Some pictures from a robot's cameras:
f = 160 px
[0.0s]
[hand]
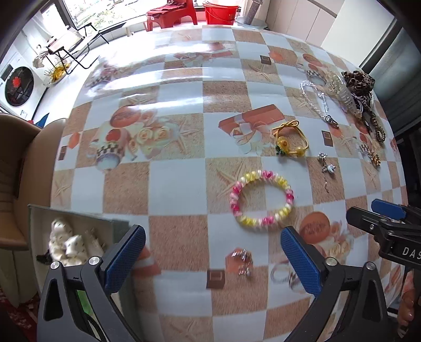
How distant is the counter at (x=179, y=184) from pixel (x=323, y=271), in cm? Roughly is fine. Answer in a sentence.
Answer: Going straight from pixel (x=323, y=271) to the counter at (x=179, y=184) covers 16cm.
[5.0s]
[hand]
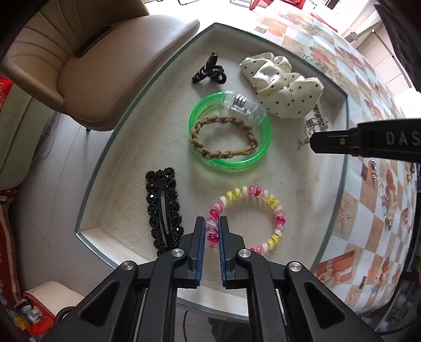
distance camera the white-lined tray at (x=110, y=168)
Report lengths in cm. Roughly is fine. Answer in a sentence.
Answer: The z-distance from the camera to the white-lined tray at (x=110, y=168) is 12cm.
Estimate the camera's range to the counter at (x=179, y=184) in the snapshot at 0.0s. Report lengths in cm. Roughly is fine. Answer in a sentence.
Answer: The distance from the camera to the counter at (x=179, y=184) in the snapshot at 0.0s is 18cm.
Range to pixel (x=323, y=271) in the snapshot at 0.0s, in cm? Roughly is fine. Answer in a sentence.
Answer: The estimated depth of pixel (x=323, y=271) in the snapshot at 0.0s from the camera is 6cm.
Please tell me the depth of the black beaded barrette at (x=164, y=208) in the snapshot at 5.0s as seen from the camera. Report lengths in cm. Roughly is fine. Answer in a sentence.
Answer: From the lens, the black beaded barrette at (x=164, y=208) in the snapshot at 5.0s is about 13cm away.
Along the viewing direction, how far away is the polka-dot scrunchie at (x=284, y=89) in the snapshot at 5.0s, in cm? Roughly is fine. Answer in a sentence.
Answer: The camera's distance to the polka-dot scrunchie at (x=284, y=89) in the snapshot at 5.0s comes out to 13cm.
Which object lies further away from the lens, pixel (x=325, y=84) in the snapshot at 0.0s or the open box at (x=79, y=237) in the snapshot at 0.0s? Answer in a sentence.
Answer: Comparing pixel (x=325, y=84) in the snapshot at 0.0s with the open box at (x=79, y=237) in the snapshot at 0.0s, the object at greater depth is pixel (x=325, y=84) in the snapshot at 0.0s.
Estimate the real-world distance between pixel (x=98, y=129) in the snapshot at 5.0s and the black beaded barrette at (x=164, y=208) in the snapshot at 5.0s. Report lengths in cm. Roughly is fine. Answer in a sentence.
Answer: Pixel (x=98, y=129) in the snapshot at 5.0s and the black beaded barrette at (x=164, y=208) in the snapshot at 5.0s sit about 30cm from each other.
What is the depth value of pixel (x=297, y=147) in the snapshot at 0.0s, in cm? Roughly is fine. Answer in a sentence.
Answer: The distance between the lens and pixel (x=297, y=147) in the snapshot at 0.0s is 18cm.
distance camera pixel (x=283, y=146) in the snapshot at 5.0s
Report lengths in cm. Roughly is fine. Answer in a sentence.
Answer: Pixel (x=283, y=146) in the snapshot at 5.0s is at a depth of 15cm.
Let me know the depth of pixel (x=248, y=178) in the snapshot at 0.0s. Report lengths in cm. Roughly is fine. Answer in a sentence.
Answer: Pixel (x=248, y=178) in the snapshot at 0.0s lies at roughly 17cm from the camera.
